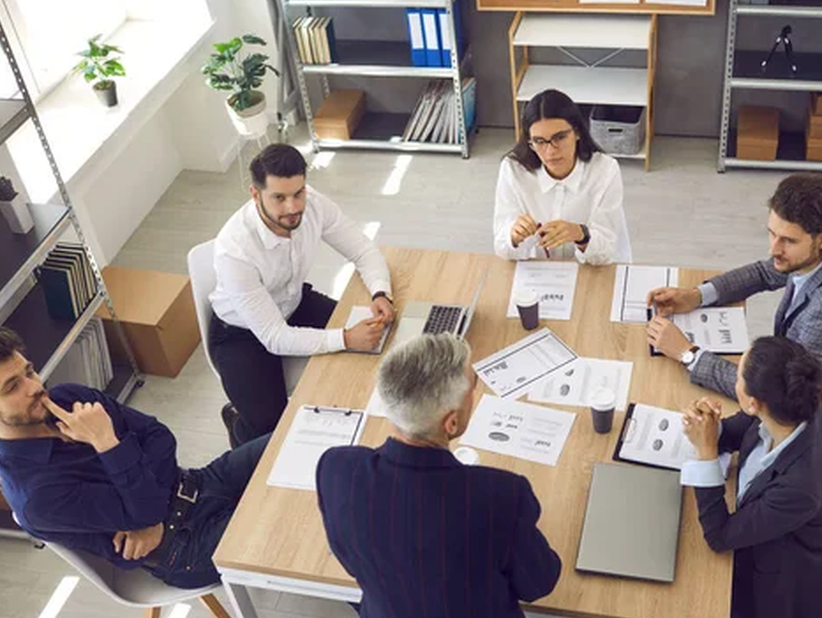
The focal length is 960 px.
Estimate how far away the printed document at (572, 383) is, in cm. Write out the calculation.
Edges: (527, 388), (628, 395)
Physical size ≈ 27.4 cm
Size in the image = √((628 - 527)² + (395 - 388)²) = 101 px
Depth = focal length × physical size / size in the image = 960 × 27.4 / 101 = 260.4 cm
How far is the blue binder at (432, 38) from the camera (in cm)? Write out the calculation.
Edges: (428, 9), (434, 67)
Physical size ≈ 28.5 cm
Size in the image = √((434 - 428)² + (67 - 9)²) = 58 px
Depth = focal length × physical size / size in the image = 960 × 28.5 / 58 = 471.7 cm
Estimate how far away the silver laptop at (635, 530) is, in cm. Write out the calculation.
Edges: (639, 465), (624, 578)
Physical size ≈ 26.3 cm
Size in the image = √((639 - 624)² + (578 - 465)²) = 114 px
Depth = focal length × physical size / size in the image = 960 × 26.3 / 114 = 221.5 cm
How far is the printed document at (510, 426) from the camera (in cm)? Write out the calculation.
Edges: (469, 420), (566, 441)
Physical size ≈ 25.7 cm
Size in the image = √((566 - 469)² + (441 - 420)²) = 99 px
Depth = focal length × physical size / size in the image = 960 × 25.7 / 99 = 249.2 cm
